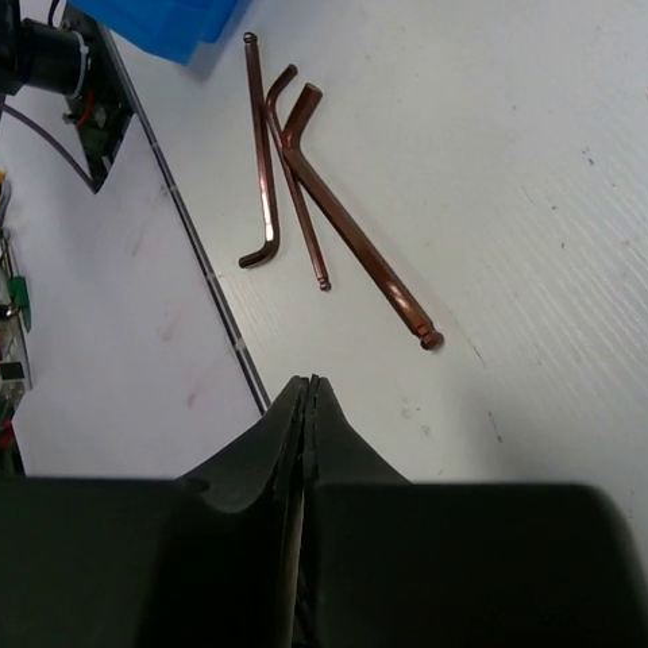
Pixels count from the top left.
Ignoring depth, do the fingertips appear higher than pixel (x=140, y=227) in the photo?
No.
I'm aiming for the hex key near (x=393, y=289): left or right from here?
Right, I think.
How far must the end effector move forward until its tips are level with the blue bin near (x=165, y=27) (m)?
Still 0.303 m.
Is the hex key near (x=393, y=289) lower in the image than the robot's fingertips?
No.
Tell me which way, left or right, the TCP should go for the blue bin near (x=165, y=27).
Hmm, left.
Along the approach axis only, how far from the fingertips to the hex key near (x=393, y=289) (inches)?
Looks like 4.6 in.
